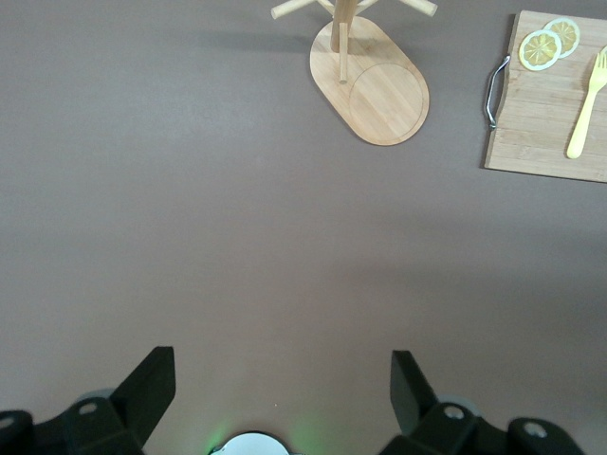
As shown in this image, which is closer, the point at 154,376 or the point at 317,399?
the point at 154,376

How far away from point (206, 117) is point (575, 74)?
0.593m

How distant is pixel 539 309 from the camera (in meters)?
0.664

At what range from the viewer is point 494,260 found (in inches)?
25.48

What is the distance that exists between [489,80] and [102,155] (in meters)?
0.655

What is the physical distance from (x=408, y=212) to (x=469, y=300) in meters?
0.201

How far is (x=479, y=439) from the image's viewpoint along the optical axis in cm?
9.8

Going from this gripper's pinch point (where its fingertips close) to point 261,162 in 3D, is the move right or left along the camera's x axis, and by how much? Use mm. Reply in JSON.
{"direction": "left", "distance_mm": 66}

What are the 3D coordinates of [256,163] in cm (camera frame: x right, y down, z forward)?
(-8.4, -11.5, 62.1)

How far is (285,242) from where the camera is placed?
647mm

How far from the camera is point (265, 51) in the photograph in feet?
1.926

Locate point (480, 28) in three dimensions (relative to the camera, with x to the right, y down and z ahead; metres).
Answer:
(0.275, -0.320, 0.576)

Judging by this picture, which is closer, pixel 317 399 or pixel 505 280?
pixel 505 280

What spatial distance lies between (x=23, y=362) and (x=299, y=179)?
25.01 inches

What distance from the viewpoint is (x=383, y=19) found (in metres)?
0.575

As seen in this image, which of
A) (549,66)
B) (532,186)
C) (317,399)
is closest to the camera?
(549,66)

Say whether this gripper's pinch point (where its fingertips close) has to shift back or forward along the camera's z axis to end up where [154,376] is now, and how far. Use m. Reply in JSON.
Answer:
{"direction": "back", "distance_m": 0.034}

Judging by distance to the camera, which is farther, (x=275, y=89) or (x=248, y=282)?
(x=248, y=282)

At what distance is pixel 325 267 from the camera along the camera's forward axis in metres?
0.655

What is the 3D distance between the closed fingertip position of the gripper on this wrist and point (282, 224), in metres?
0.483

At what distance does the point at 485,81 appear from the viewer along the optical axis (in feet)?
1.937

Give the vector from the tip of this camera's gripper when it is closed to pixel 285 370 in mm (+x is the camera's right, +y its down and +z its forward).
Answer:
(-29, 201, 531)

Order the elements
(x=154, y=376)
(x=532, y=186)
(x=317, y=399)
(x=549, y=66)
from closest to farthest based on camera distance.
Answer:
(x=154, y=376) → (x=549, y=66) → (x=532, y=186) → (x=317, y=399)

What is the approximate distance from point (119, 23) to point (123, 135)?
0.174m

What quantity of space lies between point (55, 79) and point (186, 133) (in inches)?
9.01

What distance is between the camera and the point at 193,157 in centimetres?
62.1

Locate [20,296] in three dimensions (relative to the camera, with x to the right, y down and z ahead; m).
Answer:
(-0.529, 0.120, 0.674)
